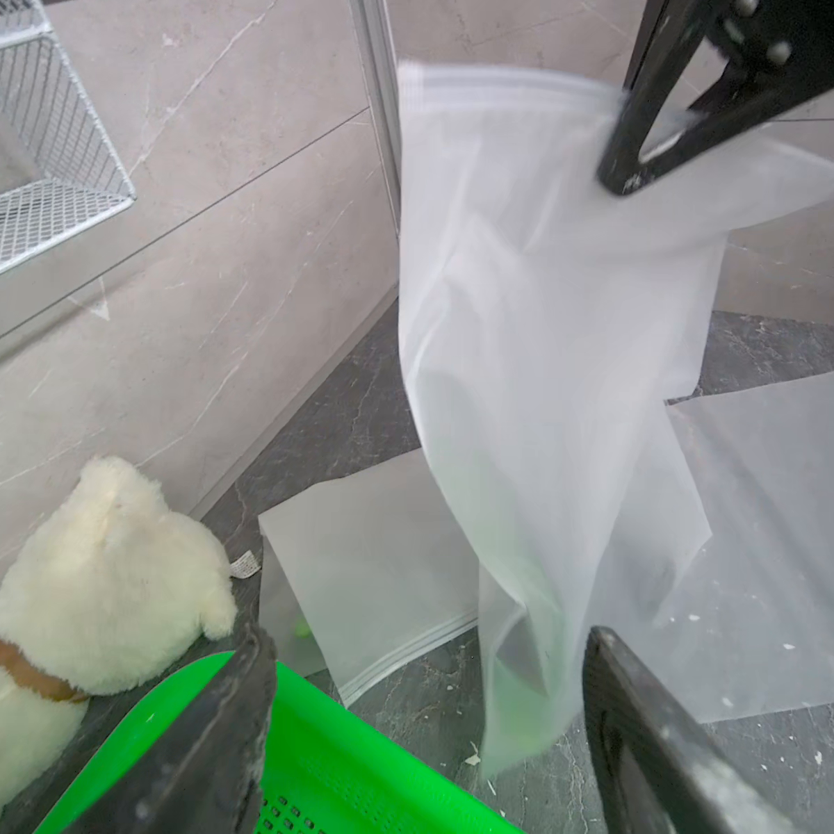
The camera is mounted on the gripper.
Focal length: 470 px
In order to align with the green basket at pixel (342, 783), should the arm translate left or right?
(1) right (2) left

2

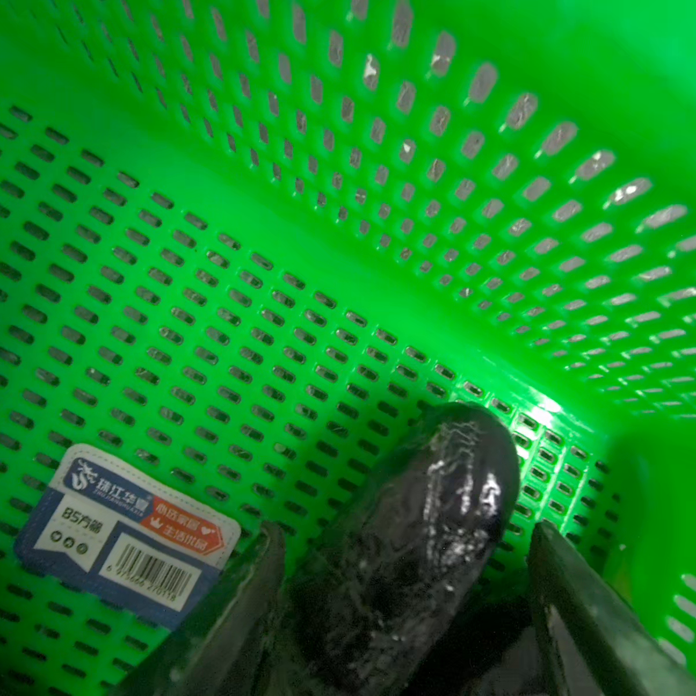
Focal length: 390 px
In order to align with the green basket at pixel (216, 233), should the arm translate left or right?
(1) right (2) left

2

